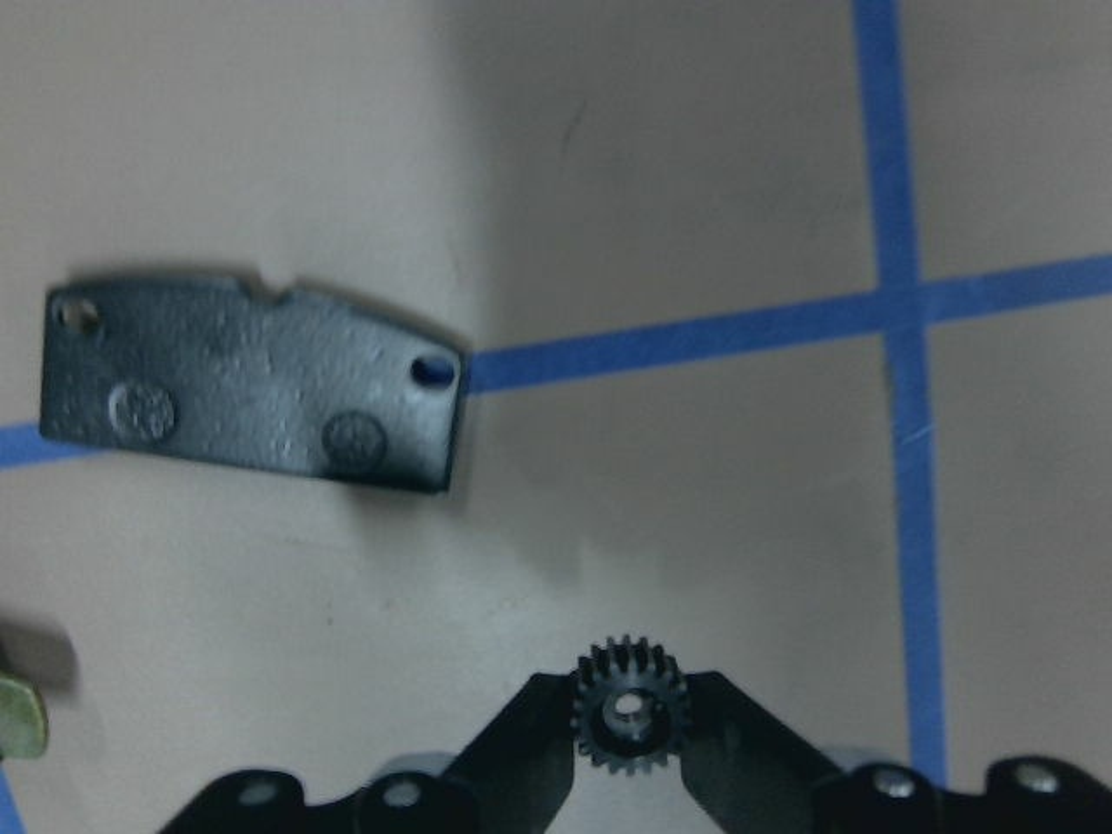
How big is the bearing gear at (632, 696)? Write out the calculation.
True size ≈ 2.3 cm
Edge pixels: (627, 771), (637, 640)
Size in pixels = sqrt((637 - 627)^2 + (771 - 640)^2) = 131 px
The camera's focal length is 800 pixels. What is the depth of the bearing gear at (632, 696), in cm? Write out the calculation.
Distance = focal length * true size / size in pixels = 800 * 2.3 / 131 = 14.0 cm
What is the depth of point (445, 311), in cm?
18.0
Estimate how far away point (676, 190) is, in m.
0.177
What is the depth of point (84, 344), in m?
0.171
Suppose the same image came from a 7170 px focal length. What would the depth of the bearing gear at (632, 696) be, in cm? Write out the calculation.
Distance = focal length * true size / size in pixels = 7170 * 2.3 / 131 = 125.9 cm
